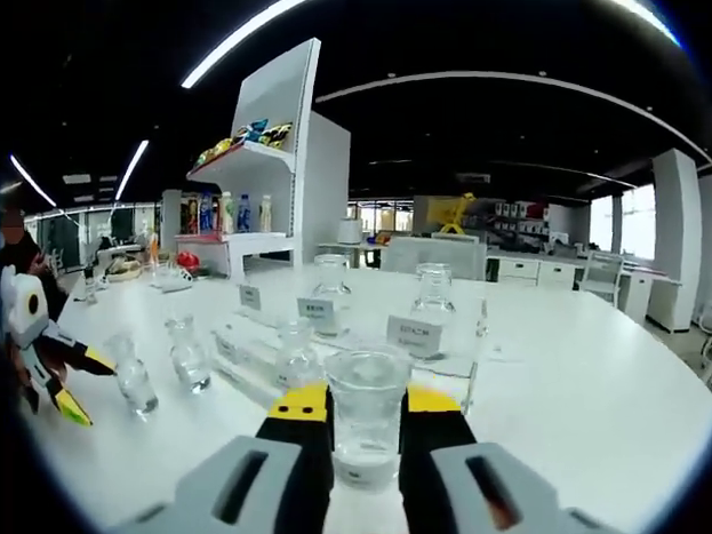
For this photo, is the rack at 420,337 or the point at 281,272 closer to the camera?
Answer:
the rack at 420,337
